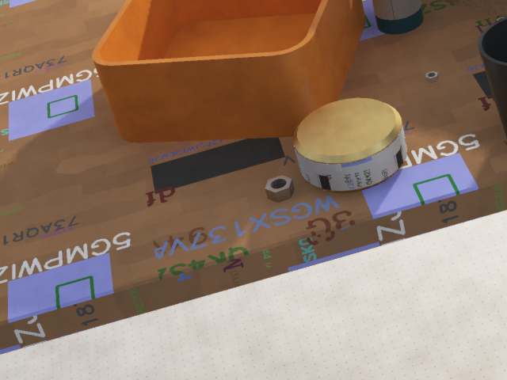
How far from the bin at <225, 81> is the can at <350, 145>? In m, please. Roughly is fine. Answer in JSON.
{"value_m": 0.13}
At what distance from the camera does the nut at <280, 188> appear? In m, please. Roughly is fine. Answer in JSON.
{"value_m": 0.96}
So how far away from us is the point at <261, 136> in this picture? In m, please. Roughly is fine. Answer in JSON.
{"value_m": 1.04}
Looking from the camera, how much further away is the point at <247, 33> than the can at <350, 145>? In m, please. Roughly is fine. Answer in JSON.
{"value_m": 0.24}
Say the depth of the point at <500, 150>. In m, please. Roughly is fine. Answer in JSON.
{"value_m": 0.95}
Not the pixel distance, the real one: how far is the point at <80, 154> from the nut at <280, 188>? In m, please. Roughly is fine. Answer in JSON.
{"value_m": 0.21}
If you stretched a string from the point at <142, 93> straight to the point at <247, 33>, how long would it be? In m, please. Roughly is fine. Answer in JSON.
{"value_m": 0.18}
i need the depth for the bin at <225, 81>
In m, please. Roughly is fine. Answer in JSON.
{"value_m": 1.02}
